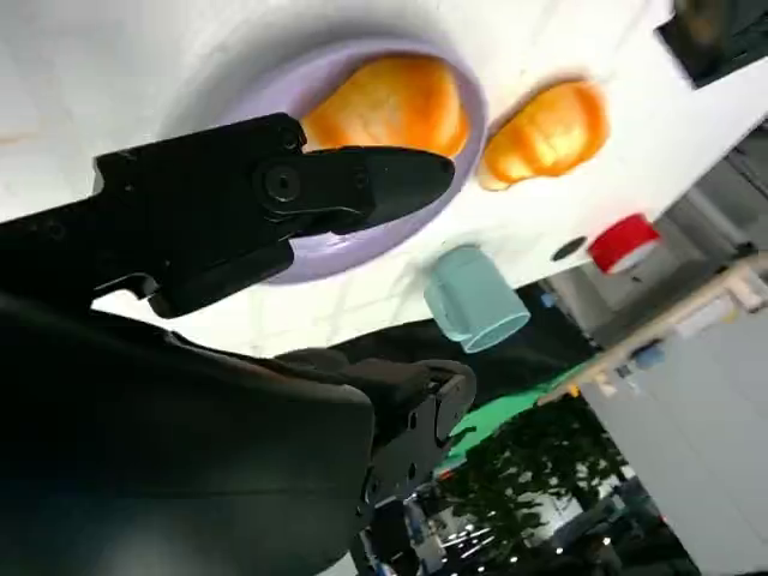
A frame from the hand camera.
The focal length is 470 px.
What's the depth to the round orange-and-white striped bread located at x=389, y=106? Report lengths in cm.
Approximately 24.8 cm.

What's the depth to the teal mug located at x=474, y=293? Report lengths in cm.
Approximately 50.9 cm.

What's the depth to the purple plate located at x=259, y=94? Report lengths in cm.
Approximately 21.4 cm.

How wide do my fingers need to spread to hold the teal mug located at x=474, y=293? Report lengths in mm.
Approximately 93 mm.

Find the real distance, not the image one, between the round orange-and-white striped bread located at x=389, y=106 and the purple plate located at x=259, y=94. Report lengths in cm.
Approximately 6.9 cm.

